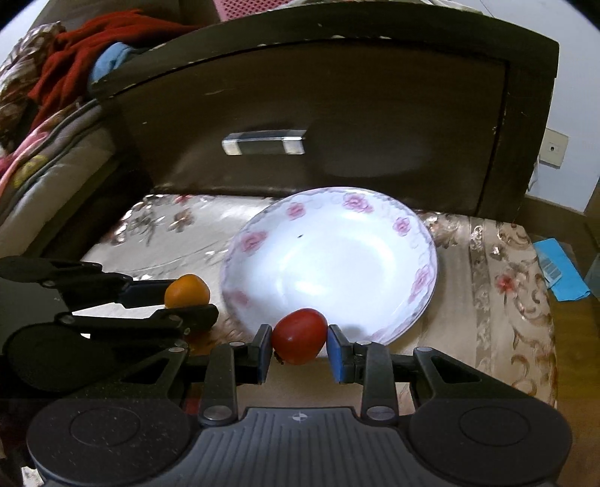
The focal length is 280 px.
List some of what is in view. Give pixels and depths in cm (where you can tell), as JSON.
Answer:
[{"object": "orange fruit", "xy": [186, 290], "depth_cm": 17.3}, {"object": "red fruit", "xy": [299, 335], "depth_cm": 13.1}, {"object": "blue packet", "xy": [561, 267]}]

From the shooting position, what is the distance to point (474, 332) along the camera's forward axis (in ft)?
0.619

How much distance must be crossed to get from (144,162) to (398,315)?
40.0 cm

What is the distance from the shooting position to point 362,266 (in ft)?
0.813

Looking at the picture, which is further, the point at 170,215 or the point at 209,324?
the point at 170,215

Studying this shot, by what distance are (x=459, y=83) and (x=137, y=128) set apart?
0.390 metres

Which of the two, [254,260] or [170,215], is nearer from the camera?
[254,260]

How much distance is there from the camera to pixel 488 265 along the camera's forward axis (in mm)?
225

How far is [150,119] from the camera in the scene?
0.288 metres

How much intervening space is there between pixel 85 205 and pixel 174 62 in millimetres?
269

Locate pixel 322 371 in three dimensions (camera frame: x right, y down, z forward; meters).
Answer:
(0.015, 0.081, 0.198)

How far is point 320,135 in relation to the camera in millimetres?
252

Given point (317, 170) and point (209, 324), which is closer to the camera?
point (209, 324)

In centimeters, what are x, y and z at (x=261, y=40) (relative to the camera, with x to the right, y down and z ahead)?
(-3.7, -19.8, 18.5)

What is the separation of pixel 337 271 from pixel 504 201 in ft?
0.624

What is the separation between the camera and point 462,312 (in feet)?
0.665

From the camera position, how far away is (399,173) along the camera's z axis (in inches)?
9.98

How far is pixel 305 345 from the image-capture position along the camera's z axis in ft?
0.430
